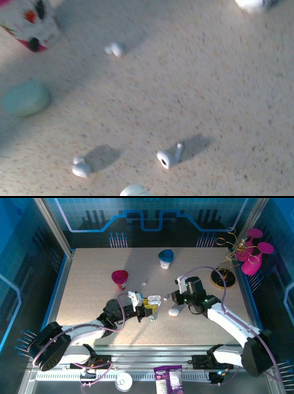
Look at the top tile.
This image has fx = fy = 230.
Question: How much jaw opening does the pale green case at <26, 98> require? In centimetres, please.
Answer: roughly 4.3cm

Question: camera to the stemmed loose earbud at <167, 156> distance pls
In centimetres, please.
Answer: roughly 23.7cm

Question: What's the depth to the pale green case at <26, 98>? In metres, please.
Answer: roughly 0.289m

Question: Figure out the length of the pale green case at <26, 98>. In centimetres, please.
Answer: roughly 6.2cm

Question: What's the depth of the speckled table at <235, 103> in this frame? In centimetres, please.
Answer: roughly 25.8cm

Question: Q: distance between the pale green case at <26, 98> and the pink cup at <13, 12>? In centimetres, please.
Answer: roughly 10.7cm

